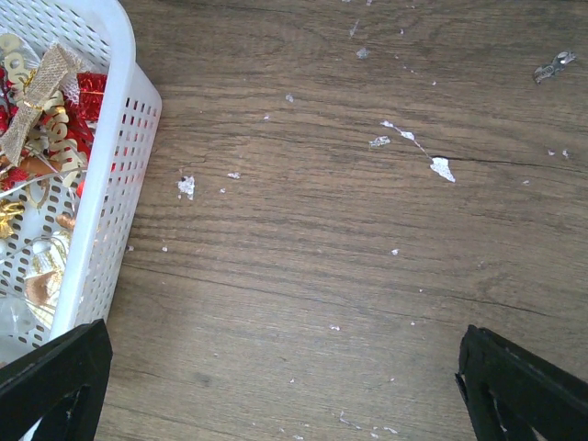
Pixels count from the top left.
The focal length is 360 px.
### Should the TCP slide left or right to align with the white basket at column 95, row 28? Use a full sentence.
Relative to the gripper, the white basket at column 95, row 28 is on the left.

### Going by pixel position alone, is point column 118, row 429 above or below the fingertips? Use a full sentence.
Point column 118, row 429 appears below the fingertips in the image.

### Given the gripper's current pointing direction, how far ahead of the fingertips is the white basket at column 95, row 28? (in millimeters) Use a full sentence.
In the pointing direction, the distance still to close between the jaws and the white basket at column 95, row 28 is 167 millimeters.

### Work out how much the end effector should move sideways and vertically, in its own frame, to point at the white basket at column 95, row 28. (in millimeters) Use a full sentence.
In the end effector's frame, pointing the fingers straight at the white basket at column 95, row 28 calls for a shift of 122 millimeters left and 86 millimeters up.

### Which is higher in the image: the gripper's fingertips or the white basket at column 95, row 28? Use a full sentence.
In the image, the white basket at column 95, row 28 appears higher than the gripper's fingertips.

